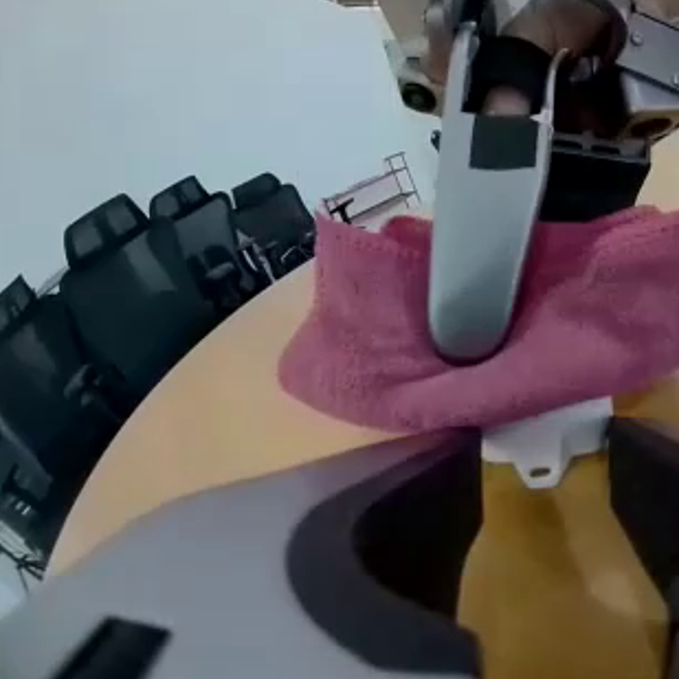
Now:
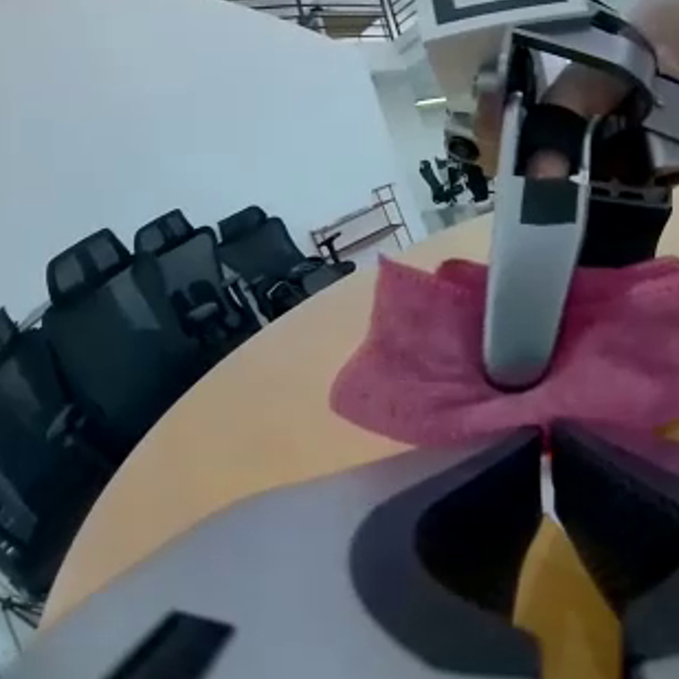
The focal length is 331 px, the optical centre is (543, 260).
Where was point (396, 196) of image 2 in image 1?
[408, 165]
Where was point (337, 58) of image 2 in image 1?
[348, 25]
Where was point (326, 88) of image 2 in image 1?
[338, 56]
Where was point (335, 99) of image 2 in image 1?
[347, 67]
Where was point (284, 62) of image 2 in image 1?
[296, 30]
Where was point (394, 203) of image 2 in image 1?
[406, 171]
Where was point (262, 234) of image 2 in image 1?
[276, 200]
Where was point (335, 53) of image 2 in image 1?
[346, 21]
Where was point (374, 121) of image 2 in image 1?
[386, 89]
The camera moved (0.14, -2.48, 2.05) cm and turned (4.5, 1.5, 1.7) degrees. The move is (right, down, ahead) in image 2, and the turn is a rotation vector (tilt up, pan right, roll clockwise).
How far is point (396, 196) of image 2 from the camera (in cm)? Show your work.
Match in image 1: (408, 165)
Lens distortion: too large to triangulate
Depth by eye ≈ 266.0 cm
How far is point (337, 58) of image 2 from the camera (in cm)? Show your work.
Match in image 1: (348, 25)
Lens distortion: too large to triangulate
Depth by eye ≈ 222.0 cm
